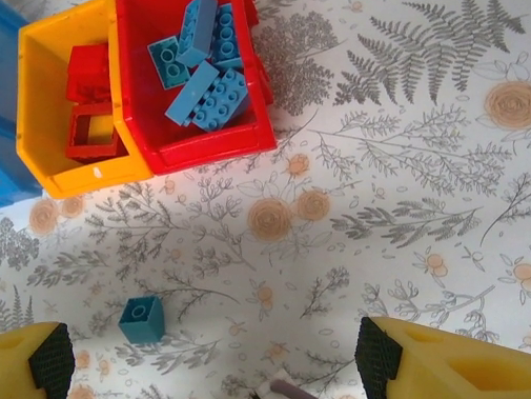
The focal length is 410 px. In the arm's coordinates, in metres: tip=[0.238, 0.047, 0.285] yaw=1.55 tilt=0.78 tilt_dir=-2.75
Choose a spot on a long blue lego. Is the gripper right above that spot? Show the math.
Long blue lego: at (179, 113)
Going straight down, the gripper lands at: (333, 304)
Error right in the picture ≈ -0.122 m
Error up in the picture ≈ 0.177 m
Picture right, in the arm's axes = (cos(yaw), sin(yaw)) = (cos(1.55), sin(1.55)) = (0.021, 1.000)
Picture up, in the arm's axes = (-sin(yaw), cos(yaw)) = (-1.000, 0.021)
Move = error right × picture right + error up × picture up = -0.122 × (0.021, 1.000) + 0.177 × (-1.000, 0.021) = (-0.180, -0.118) m
New position = tip + move = (0.238, 0.047) + (-0.180, -0.118) = (0.058, -0.071) m
Distance to move = √((-0.180)² + (-0.118)²) = 0.215 m
Lined up (within 0.02 m)? 0.215 ≥ 0.02, so no
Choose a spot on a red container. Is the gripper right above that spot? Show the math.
Red container: at (150, 2)
Going straight down, the gripper lands at: (333, 304)
Error right in the picture ≈ -0.140 m
Error up in the picture ≈ 0.288 m
Picture right, in the arm's axes = (cos(yaw), sin(yaw)) = (cos(1.55), sin(1.55)) = (0.021, 1.000)
Picture up, in the arm's axes = (-sin(yaw), cos(yaw)) = (-1.000, 0.021)
Move = error right × picture right + error up × picture up = -0.140 × (0.021, 1.000) + 0.288 × (-1.000, 0.021) = (-0.291, -0.134) m
New position = tip + move = (0.238, 0.047) + (-0.291, -0.134) = (-0.053, -0.087) m
Distance to move = √((-0.291)² + (-0.134)²) = 0.320 m
Lined up (within 0.02 m)? 0.320 ≥ 0.02, so no
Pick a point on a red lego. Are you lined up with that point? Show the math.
Red lego: at (87, 86)
Going straight down, the gripper lands at: (333, 304)
Error right in the picture ≈ -0.231 m
Error up in the picture ≈ 0.228 m
Picture right, in the arm's axes = (cos(yaw), sin(yaw)) = (cos(1.55), sin(1.55)) = (0.021, 1.000)
Picture up, in the arm's axes = (-sin(yaw), cos(yaw)) = (-1.000, 0.021)
Move = error right × picture right + error up × picture up = -0.231 × (0.021, 1.000) + 0.228 × (-1.000, 0.021) = (-0.233, -0.226) m
New position = tip + move = (0.238, 0.047) + (-0.233, -0.226) = (0.005, -0.179) m
Distance to move = √((-0.233)² + (-0.226)²) = 0.325 m
Lined up (within 0.02 m)? 0.325 ≥ 0.02, so no
